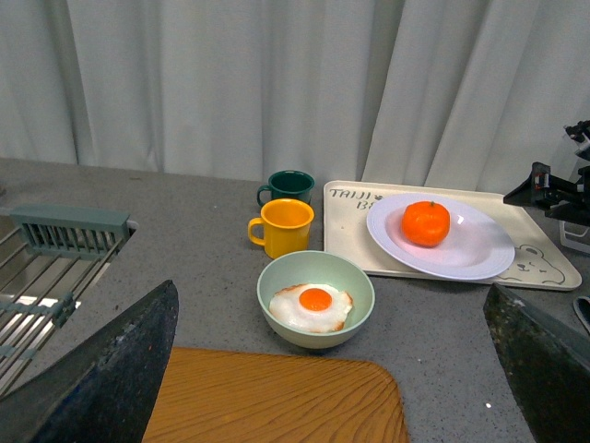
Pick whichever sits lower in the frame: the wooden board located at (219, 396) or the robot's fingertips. the wooden board located at (219, 396)
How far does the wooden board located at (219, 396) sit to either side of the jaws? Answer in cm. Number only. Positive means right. -8.2
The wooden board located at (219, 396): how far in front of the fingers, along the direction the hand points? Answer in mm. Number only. 145
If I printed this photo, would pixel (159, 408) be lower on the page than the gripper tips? yes
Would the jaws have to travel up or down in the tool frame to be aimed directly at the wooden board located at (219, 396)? down
